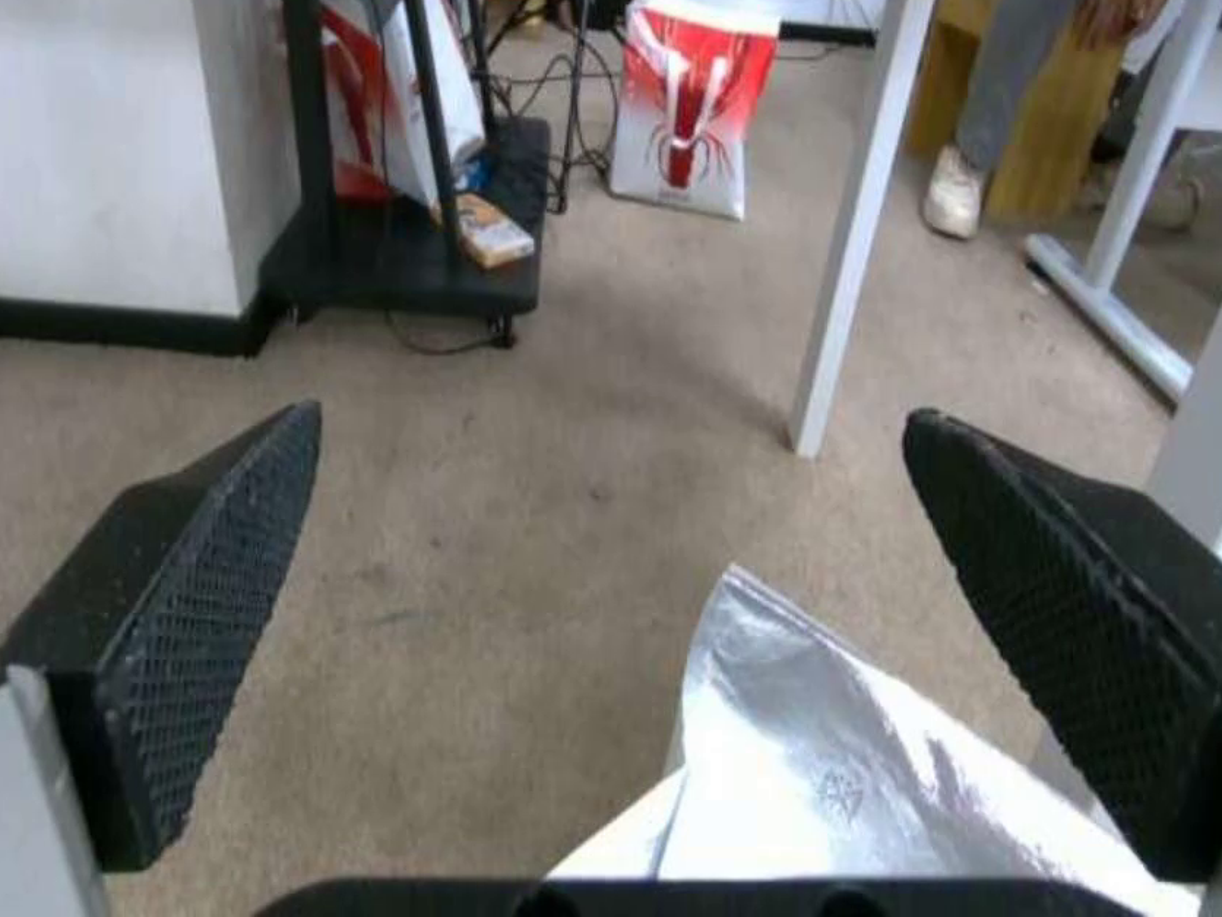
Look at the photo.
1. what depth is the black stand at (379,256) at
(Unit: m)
~1.122 m
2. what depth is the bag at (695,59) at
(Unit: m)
~1.410 m
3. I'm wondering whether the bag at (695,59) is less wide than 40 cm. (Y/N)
Y
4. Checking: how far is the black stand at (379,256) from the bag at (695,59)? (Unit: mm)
~712 mm
